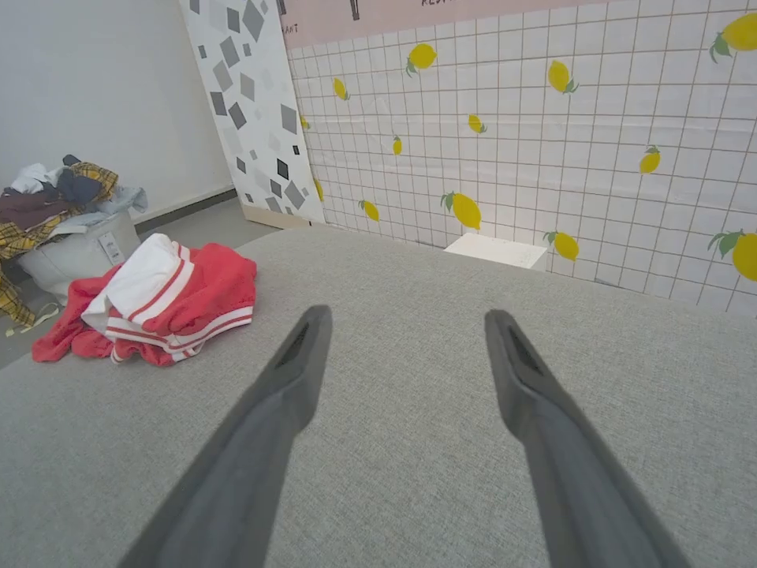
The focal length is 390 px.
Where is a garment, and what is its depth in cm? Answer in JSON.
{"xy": [170, 298], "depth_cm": 33.2}
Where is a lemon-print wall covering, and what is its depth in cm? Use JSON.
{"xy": [636, 135], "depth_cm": 70.0}
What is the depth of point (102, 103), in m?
1.55
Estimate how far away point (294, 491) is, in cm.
22.4
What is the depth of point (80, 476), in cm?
25.9
